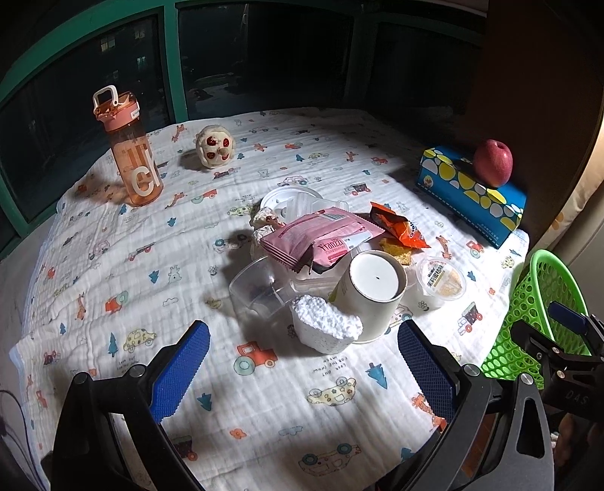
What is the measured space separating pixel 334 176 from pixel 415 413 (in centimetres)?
40.2

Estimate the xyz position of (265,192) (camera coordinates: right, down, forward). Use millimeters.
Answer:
(-61, -110, 384)

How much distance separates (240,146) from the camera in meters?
0.496

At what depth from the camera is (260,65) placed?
0.489 meters

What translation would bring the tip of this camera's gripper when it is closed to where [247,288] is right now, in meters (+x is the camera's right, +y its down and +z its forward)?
(-0.052, -0.004, 0.089)

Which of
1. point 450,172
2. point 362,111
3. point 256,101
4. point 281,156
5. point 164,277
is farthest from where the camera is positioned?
point 362,111

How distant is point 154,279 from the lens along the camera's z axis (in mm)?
266

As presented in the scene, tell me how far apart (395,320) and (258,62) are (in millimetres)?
703

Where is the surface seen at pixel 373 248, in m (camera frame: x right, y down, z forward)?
(0.094, -0.011, 0.293)

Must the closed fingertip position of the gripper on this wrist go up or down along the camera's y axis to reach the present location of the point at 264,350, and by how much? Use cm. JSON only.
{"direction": "down", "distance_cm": 6.1}

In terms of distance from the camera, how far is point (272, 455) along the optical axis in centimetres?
15.3

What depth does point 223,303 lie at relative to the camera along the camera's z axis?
9.99 inches

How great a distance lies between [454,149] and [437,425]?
1.674 ft

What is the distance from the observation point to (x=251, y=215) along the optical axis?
1.134ft

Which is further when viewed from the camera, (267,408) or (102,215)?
(102,215)

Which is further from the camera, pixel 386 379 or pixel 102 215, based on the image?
pixel 102 215

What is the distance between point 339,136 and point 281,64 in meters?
0.304

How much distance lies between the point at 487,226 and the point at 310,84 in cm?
66.6

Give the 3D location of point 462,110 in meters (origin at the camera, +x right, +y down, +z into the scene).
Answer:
(0.452, -0.411, 0.438)

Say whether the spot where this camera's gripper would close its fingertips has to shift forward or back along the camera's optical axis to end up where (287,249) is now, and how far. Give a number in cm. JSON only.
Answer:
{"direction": "forward", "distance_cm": 8.4}

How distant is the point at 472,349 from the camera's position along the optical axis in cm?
21.3

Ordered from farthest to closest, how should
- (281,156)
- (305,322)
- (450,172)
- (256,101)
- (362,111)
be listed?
1. (362,111)
2. (256,101)
3. (281,156)
4. (450,172)
5. (305,322)

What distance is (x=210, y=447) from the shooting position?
0.152m

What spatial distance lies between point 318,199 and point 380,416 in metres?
0.271

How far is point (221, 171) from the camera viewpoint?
1.396 ft

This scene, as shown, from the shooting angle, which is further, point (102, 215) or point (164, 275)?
point (102, 215)

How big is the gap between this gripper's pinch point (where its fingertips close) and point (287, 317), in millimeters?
122
